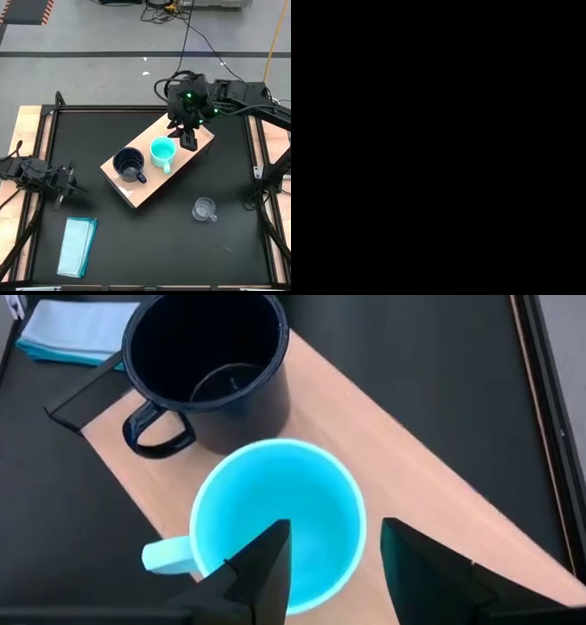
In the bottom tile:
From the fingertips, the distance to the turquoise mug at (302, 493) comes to 113mm.
